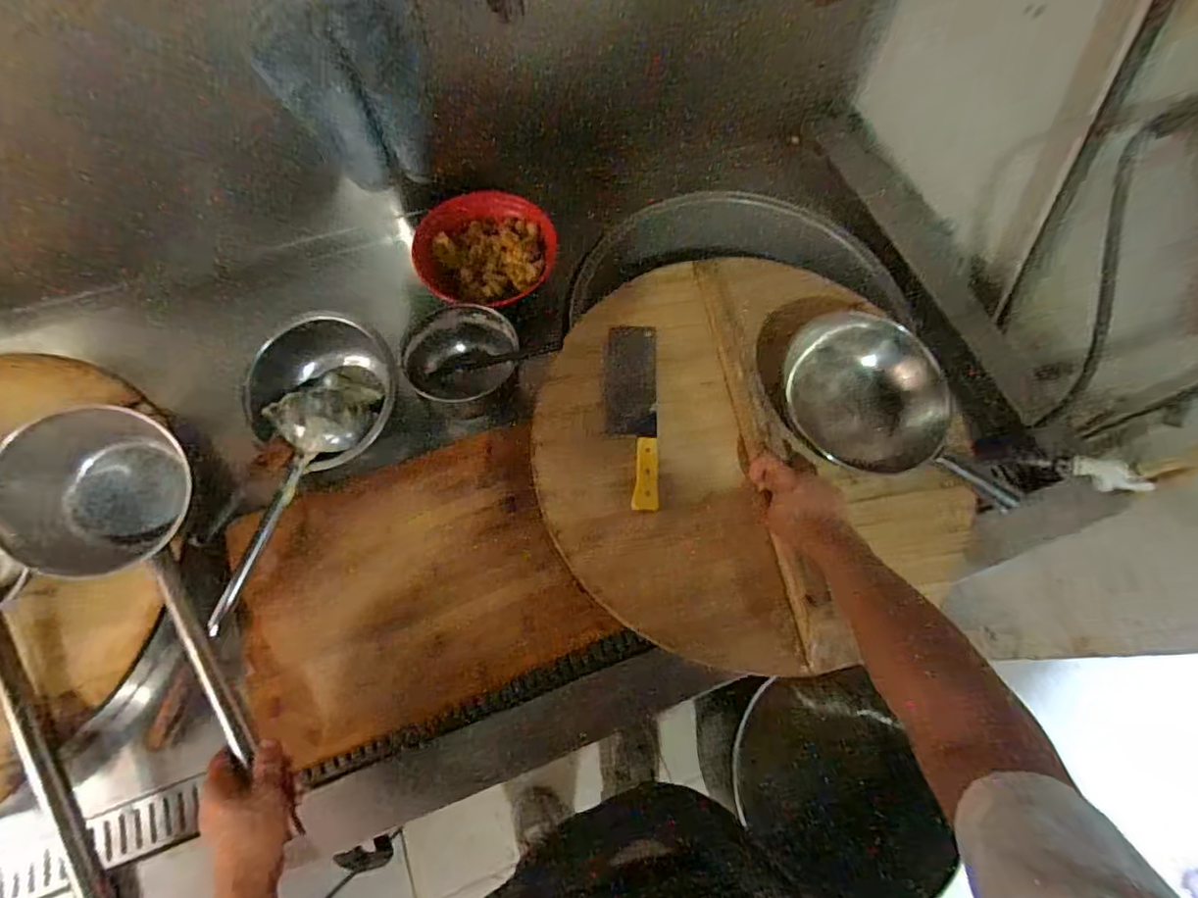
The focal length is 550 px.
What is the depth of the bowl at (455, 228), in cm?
82.8
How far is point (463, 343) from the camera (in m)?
0.76
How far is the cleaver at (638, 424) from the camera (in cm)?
71.4
